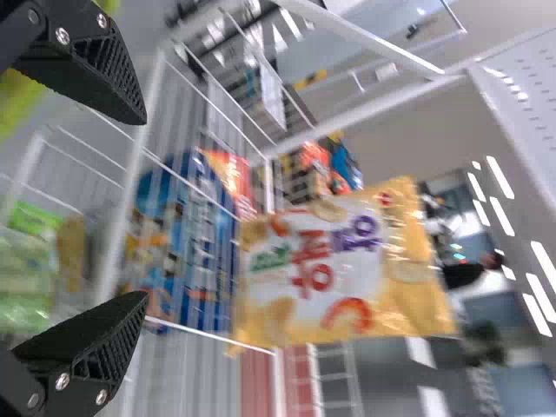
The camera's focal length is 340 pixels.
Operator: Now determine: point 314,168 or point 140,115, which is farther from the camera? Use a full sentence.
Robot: Ranking point 314,168 and point 140,115 by depth, the farther comes out as point 314,168.
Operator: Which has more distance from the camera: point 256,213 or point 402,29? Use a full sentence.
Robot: Depth comparison of point 402,29 and point 256,213: the farther is point 402,29.
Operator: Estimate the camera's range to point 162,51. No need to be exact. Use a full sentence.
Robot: In camera coordinates, point 162,51 has a depth of 433 mm.
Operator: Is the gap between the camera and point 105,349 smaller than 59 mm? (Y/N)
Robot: N
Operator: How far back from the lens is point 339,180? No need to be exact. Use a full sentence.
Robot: Point 339,180 lies at roughly 1622 mm from the camera.
